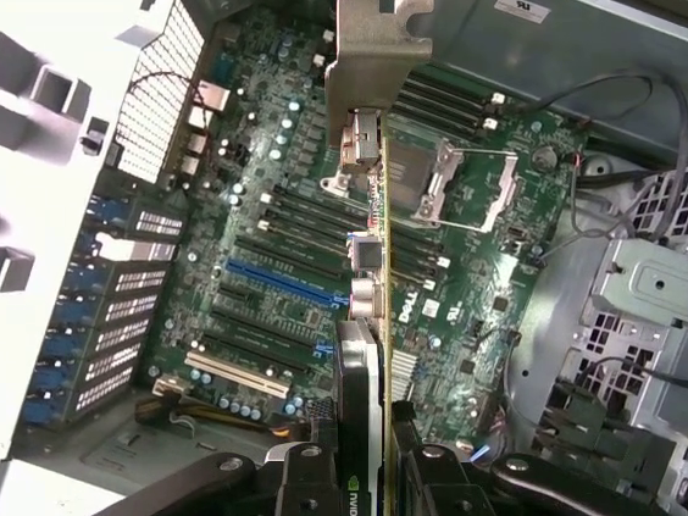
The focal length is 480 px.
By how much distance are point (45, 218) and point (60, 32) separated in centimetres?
16.0

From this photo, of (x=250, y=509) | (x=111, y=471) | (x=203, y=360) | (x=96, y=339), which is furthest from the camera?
(x=203, y=360)

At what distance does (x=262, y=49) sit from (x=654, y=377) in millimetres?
378

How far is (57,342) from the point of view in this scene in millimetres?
270

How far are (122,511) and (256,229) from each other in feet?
1.04

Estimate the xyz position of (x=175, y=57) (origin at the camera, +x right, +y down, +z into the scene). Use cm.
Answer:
(-11.0, -13.1, 31.4)

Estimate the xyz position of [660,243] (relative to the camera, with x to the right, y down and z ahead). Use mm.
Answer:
(223, -10, 338)

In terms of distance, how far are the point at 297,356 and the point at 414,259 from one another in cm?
12.4

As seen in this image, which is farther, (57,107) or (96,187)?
(57,107)

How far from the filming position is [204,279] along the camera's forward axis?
391 millimetres

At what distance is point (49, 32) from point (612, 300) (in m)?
0.49

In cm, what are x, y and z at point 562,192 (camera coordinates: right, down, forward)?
(18.0, -5.4, 39.8)

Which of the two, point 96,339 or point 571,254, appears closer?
point 96,339

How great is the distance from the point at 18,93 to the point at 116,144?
8.94 inches

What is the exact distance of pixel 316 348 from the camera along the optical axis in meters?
0.39

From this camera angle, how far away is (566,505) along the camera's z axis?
0.09 m

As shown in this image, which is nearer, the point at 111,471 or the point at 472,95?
the point at 111,471

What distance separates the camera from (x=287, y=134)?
0.39 meters

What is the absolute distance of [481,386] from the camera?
39.6 centimetres

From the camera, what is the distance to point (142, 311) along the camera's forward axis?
1.167ft

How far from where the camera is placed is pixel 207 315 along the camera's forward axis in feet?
1.28

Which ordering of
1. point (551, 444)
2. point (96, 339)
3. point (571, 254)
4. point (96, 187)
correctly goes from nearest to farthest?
point (96, 187) → point (96, 339) → point (551, 444) → point (571, 254)

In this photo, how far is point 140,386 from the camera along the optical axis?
389 millimetres
